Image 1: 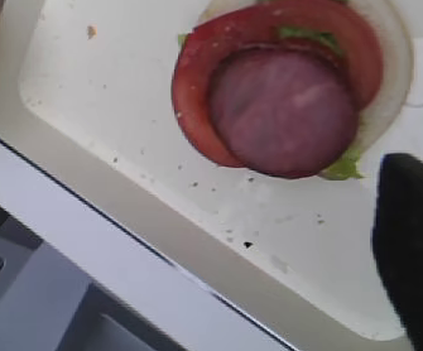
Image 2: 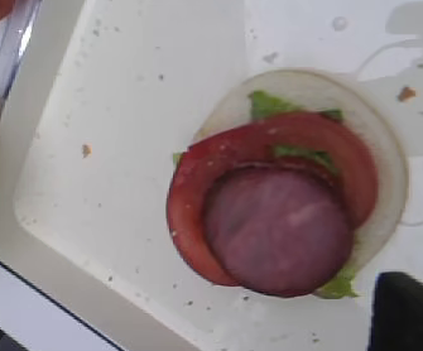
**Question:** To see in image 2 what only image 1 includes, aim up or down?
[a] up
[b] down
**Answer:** b

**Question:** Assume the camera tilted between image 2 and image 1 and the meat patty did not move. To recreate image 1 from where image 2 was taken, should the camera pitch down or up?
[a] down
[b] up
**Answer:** a

